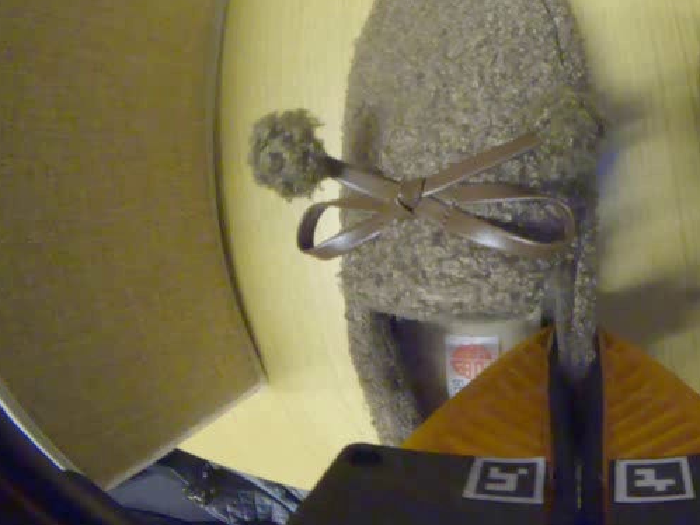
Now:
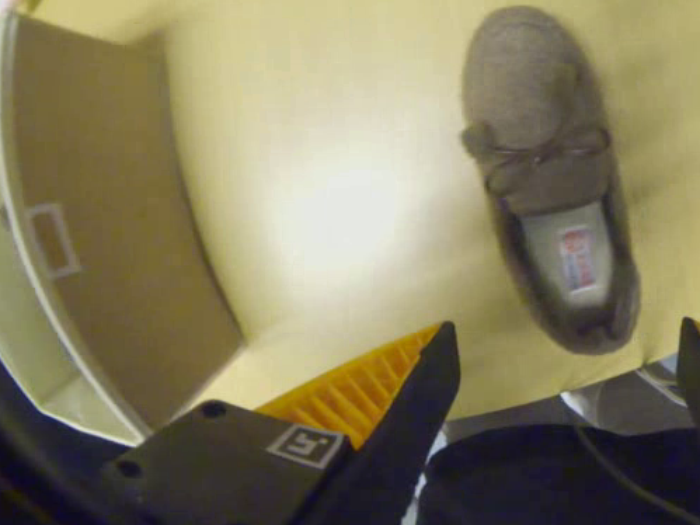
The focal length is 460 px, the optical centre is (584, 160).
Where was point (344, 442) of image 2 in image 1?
on the gripper
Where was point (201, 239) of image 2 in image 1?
[227, 216]
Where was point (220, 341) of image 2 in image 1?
[224, 380]
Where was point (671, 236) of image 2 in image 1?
out of view
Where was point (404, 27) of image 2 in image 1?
out of view
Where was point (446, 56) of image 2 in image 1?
out of view
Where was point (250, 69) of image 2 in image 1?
out of view
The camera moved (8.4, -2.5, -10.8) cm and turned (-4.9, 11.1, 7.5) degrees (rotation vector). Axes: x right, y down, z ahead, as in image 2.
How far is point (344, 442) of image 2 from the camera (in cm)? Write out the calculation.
Same point in image 1: it moves with the camera, so can't triangulate
Depth: about 6.5 cm
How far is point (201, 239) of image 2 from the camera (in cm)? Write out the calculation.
Same point in image 1: (227, 216)
Lens distortion: too large to triangulate
Depth: about 24.9 cm
